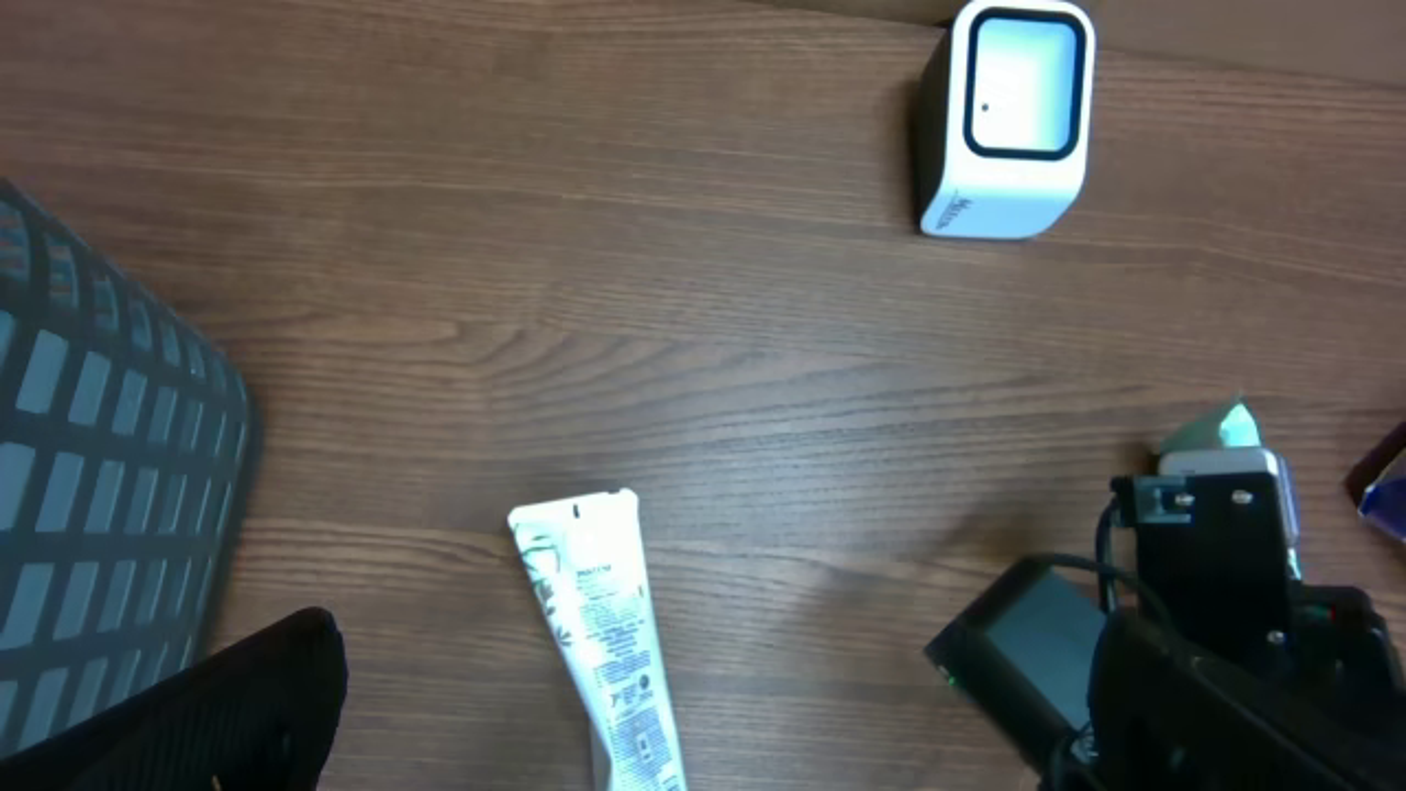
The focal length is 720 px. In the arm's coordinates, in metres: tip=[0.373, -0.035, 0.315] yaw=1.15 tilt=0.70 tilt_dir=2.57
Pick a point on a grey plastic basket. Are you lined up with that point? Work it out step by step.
Grey plastic basket: pixel (128, 427)
Spot straight below the gripper: (634, 589)
Error right in the picture: about -0.197 m
Error up in the picture: about 0.060 m
Picture right, in the arm's axes = (cos(yaw), sin(yaw)) = (cos(1.15), sin(1.15)) = (0.408, 0.913)
Picture up, in the arm's axes = (-sin(yaw), cos(yaw)) = (-0.913, 0.408)
Move = error right * picture right + error up * picture up = -0.197 * (0.408, 0.913) + 0.060 * (-0.913, 0.408) = (-0.135, -0.155) m
New position = tip + move = (0.373, -0.035) + (-0.135, -0.155) = (0.238, -0.190) m
Distance to move = sqrt((-0.135)^2 + (-0.155)^2) = 0.206 m
Lined up (within 0.02 m)? 0.206 >= 0.02, so no
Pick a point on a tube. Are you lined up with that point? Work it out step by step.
Tube: pixel (574, 535)
Spot straight below the gripper: (634, 589)
Error right in the picture: about -0.033 m
Error up in the picture: about 0.028 m
Picture right, in the arm's axes = (cos(yaw), sin(yaw)) = (cos(1.15), sin(1.15)) = (0.408, 0.913)
Picture up, in the arm's axes = (-sin(yaw), cos(yaw)) = (-0.913, 0.408)
Move = error right * picture right + error up * picture up = -0.033 * (0.408, 0.913) + 0.028 * (-0.913, 0.408) = (-0.039, -0.019) m
New position = tip + move = (0.373, -0.035) + (-0.039, -0.019) = (0.334, -0.054) m
Distance to move = sqrt((-0.039)^2 + (-0.019)^2) = 0.043 m
Lined up (within 0.02 m)? 0.043 >= 0.02, so no
